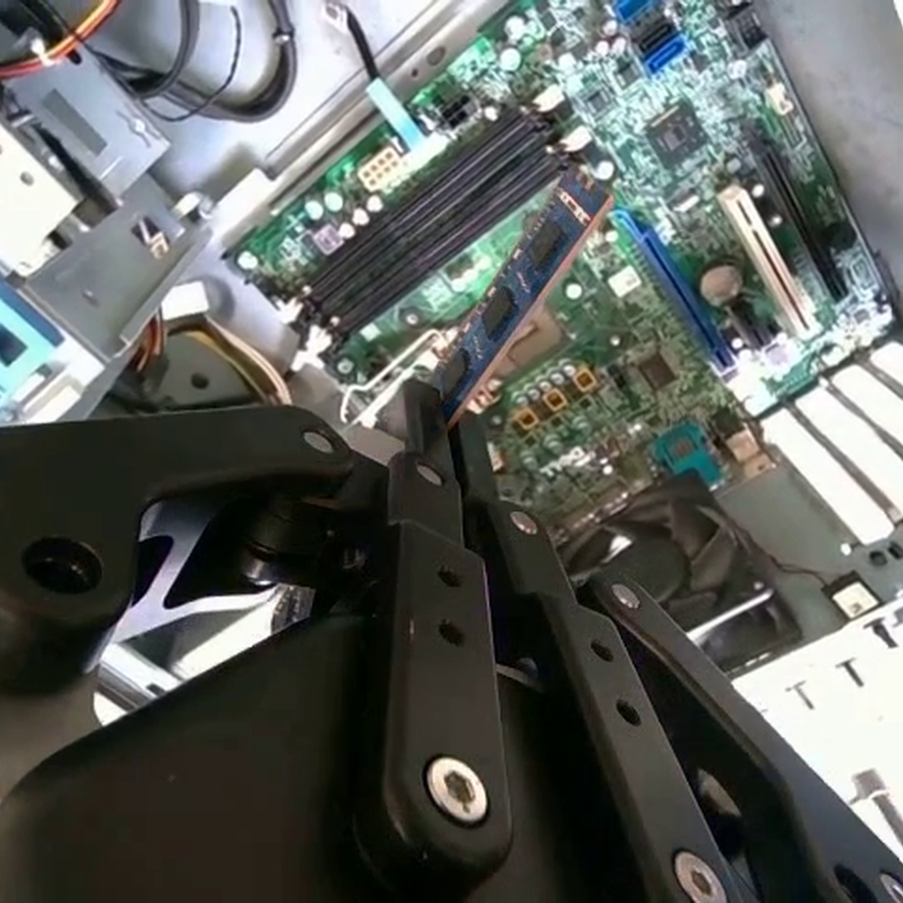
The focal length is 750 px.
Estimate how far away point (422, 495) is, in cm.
11.3
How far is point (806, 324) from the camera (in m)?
0.366
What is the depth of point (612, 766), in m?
0.073
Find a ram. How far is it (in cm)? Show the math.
Location: (525, 292)
Opposite edges: (444, 408), (588, 185)
Size in the image = √((588 - 444)² + (408 - 185)²) = 265 px
Physical size ≈ 5.1 cm
Distance from the camera = focal length · physical size / size in the image = 750 · 5.1 / 265 = 14.4 cm
